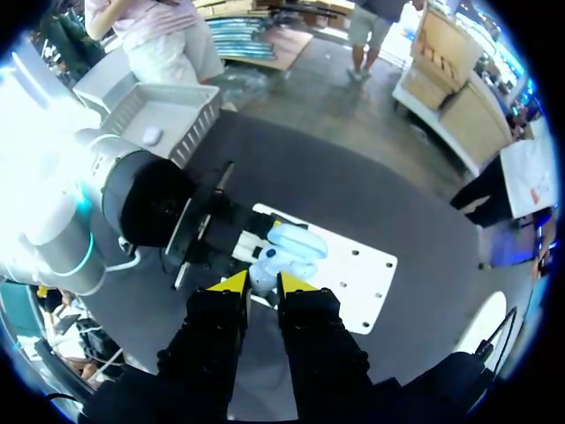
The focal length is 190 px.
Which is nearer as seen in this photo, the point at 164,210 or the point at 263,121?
the point at 164,210

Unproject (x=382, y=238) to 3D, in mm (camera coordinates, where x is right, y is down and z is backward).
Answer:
(214, 62, -312)

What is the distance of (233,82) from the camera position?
136.8cm

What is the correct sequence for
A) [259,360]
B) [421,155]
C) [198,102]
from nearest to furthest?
1. [259,360]
2. [198,102]
3. [421,155]

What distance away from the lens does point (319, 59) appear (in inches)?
56.17

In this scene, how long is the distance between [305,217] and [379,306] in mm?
225

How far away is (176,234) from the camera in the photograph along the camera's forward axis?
5.73 inches

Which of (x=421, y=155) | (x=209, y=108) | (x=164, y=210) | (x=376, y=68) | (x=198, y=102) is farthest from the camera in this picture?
(x=376, y=68)

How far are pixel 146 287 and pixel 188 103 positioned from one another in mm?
446

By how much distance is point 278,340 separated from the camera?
27.1 cm

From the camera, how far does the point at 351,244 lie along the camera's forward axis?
1.001 feet

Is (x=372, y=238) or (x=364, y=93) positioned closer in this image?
(x=372, y=238)

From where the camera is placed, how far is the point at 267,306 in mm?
288

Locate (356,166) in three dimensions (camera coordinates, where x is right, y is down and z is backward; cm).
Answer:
(17.4, -8.1, -35.1)

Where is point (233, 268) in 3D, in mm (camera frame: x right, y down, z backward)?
(-32, 54, -151)

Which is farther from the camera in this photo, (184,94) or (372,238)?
(184,94)

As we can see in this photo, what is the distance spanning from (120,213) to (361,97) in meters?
1.724

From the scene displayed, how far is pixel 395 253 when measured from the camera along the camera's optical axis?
302 mm

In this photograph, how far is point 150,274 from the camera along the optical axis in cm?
30.2

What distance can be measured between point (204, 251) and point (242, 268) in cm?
3.7

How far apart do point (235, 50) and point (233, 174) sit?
1.589 metres

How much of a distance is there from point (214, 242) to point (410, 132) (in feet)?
5.441

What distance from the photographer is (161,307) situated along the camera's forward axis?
285mm
